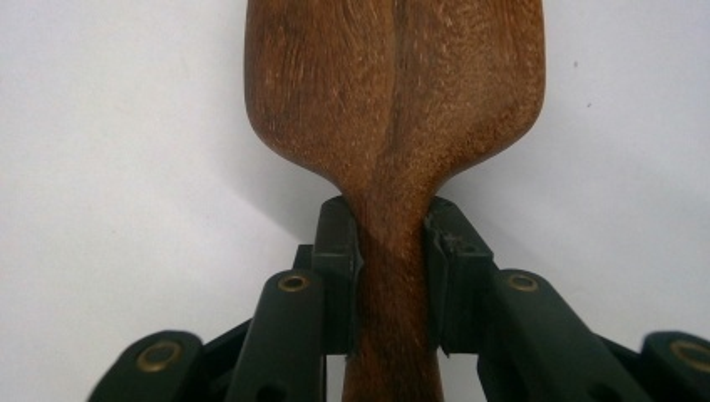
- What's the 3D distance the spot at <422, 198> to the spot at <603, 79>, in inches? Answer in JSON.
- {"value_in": 4.5}
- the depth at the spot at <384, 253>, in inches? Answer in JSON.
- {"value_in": 3.2}
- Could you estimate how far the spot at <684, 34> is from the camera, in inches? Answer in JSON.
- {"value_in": 5.9}
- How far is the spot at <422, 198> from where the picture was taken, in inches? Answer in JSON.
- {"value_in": 3.3}
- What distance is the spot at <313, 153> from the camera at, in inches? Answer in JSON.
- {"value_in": 3.3}
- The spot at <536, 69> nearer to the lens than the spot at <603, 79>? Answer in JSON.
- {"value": true}
